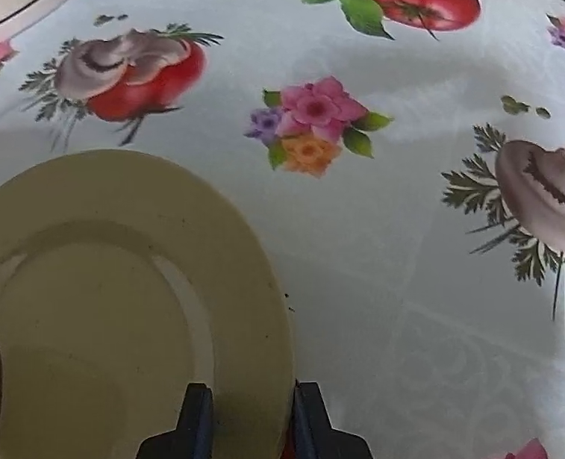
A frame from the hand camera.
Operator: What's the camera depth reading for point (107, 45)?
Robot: Approximately 24.6 cm.
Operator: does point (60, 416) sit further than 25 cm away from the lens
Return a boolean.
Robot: False
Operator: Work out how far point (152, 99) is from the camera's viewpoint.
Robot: Approximately 21.8 cm.
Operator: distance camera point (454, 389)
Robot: Approximately 14.2 cm.
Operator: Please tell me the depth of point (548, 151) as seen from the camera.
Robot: Approximately 18.1 cm.
